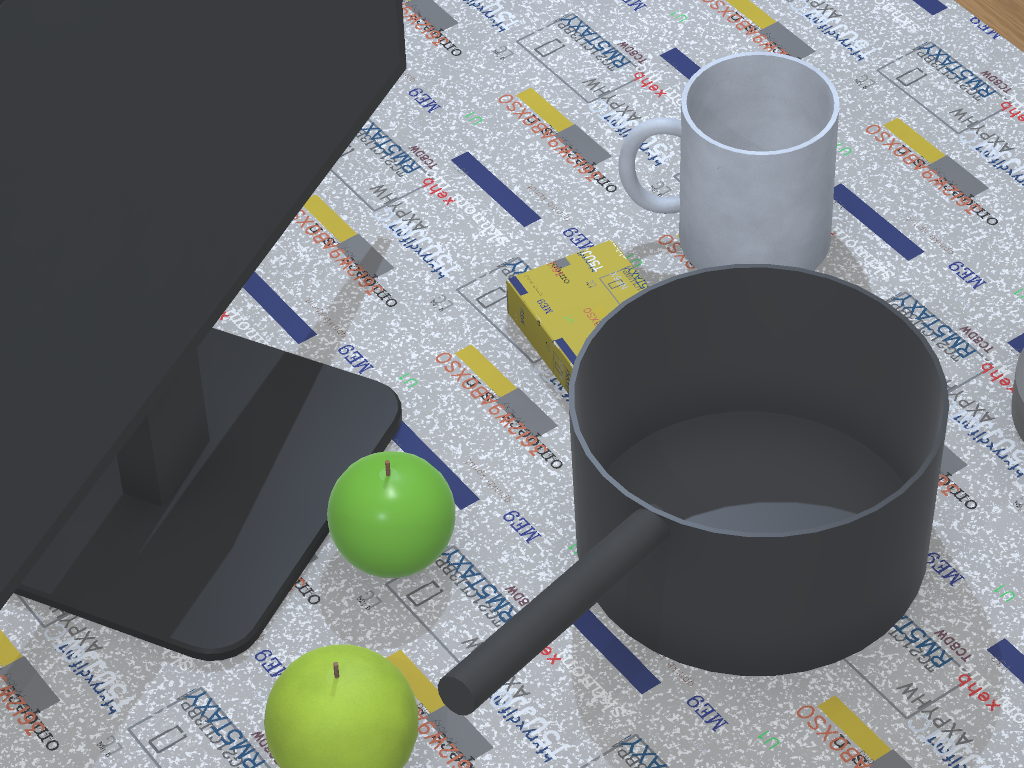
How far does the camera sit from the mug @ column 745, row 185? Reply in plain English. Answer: It's about 1.83 metres away.
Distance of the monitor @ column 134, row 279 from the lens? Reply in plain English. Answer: It's roughly 1.62 metres from the lens.
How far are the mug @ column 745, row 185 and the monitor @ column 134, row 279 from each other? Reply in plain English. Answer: Just about 0.39 metres.
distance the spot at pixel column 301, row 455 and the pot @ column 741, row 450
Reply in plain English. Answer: About 0.25 metres.
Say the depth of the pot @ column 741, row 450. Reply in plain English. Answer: It's 1.79 metres away.
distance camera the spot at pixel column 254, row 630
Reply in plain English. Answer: Around 1.70 metres.
